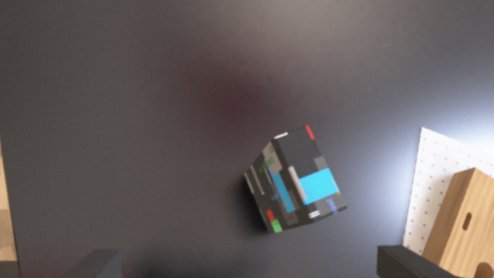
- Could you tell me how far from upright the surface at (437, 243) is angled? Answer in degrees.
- 0 degrees.
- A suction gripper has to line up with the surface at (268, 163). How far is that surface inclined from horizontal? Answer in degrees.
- 90 degrees.
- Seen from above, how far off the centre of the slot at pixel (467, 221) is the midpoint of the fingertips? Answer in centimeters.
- 19 centimetres.
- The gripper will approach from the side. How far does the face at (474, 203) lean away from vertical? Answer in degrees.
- 90 degrees.
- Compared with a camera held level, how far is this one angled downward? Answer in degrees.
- 67 degrees.
